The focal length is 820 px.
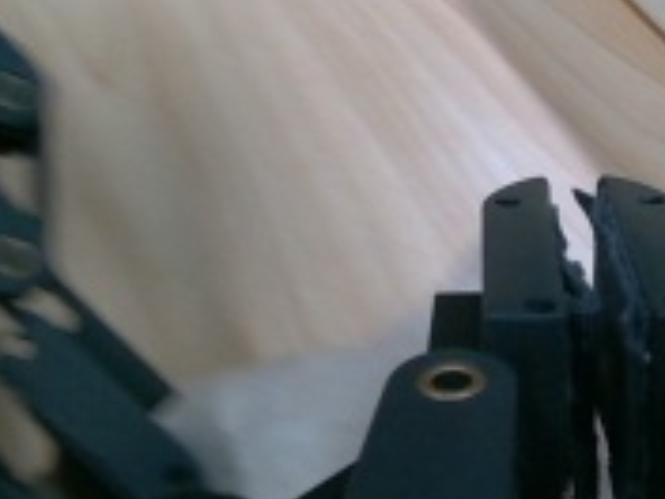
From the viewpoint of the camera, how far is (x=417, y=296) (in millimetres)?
173

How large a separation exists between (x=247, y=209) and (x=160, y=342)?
3.5 cm

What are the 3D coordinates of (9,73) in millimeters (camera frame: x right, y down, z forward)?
(-44, -25, 124)

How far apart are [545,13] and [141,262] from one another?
0.398 ft

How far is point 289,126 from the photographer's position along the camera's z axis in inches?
8.02

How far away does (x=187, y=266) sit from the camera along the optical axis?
0.185 m

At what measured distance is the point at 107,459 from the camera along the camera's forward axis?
118 mm

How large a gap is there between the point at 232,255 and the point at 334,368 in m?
0.036

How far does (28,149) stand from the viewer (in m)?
0.126

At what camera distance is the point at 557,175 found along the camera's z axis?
0.610 ft

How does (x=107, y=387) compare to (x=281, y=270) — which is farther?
(x=281, y=270)

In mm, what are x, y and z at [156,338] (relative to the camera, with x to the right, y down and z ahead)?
(-34, 17, 176)

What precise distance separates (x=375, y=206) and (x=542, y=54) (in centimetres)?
6.4

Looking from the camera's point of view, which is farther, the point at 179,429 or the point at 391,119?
the point at 391,119

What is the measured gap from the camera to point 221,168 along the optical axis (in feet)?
0.653

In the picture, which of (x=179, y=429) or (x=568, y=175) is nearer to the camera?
(x=179, y=429)

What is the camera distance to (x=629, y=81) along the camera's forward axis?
0.652 feet

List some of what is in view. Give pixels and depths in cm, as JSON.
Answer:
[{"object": "sock", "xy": [262, 425], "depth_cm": 16.3}]
